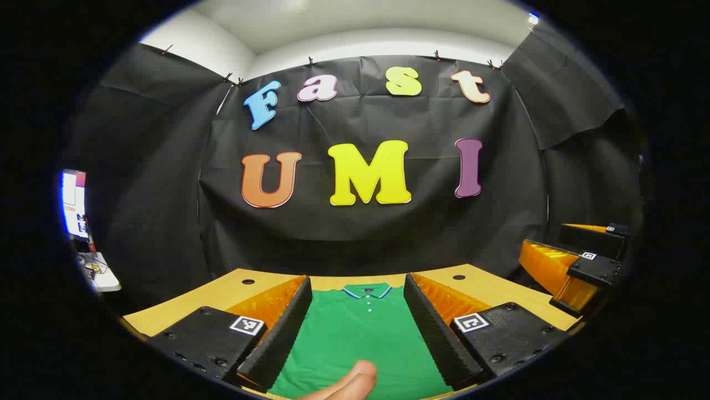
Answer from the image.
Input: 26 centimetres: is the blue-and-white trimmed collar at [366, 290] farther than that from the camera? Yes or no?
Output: yes
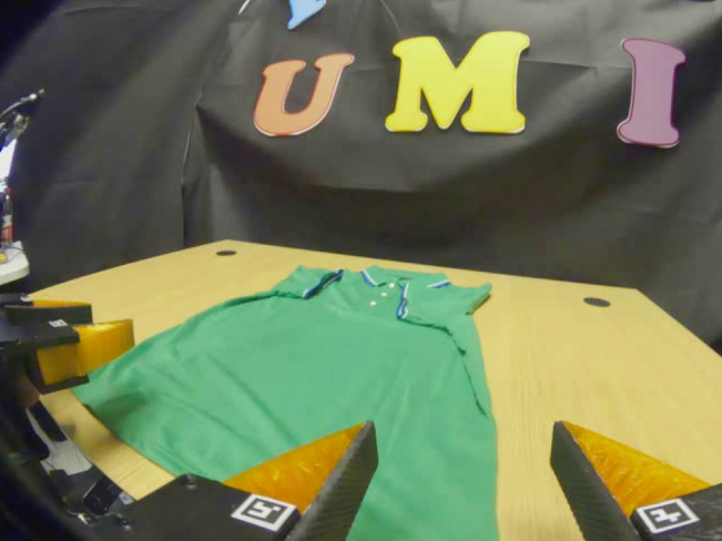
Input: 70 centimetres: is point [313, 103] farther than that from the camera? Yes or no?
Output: yes
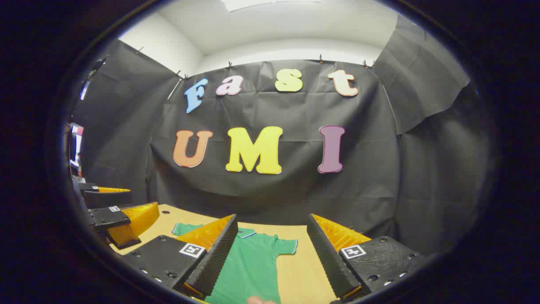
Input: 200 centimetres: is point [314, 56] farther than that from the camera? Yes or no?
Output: no
